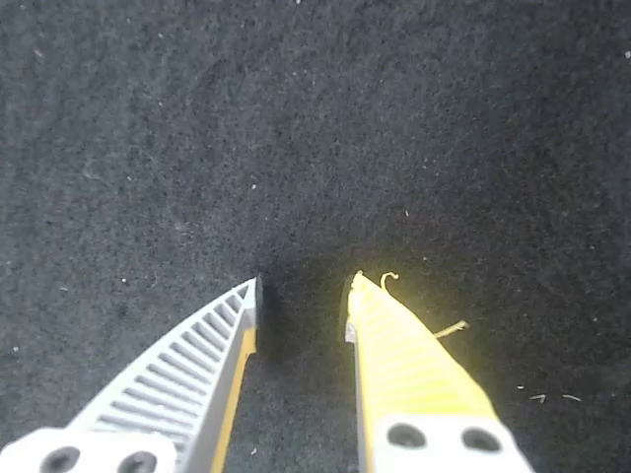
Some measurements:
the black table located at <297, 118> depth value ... 11 cm.
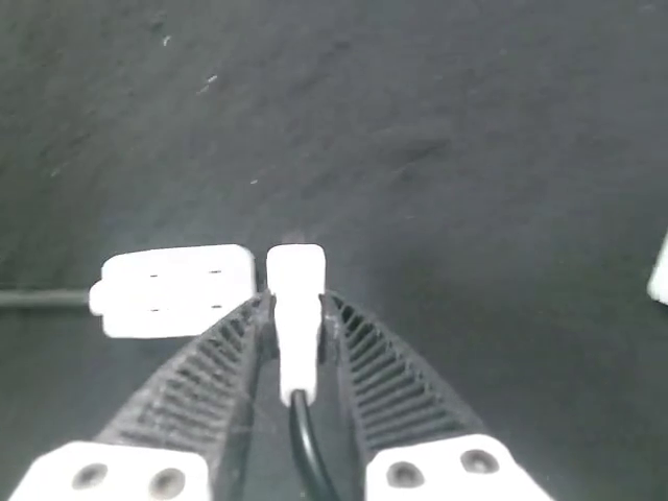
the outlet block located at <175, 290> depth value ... 17 cm.
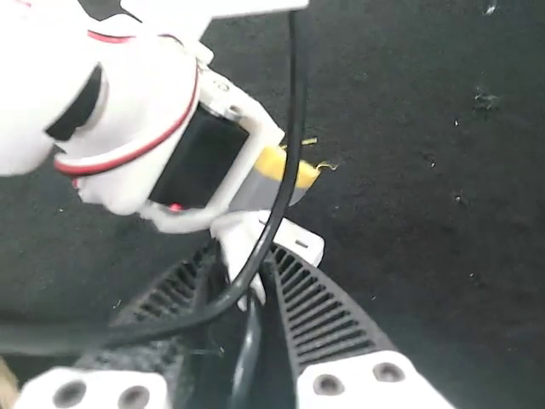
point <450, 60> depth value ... 29 cm.
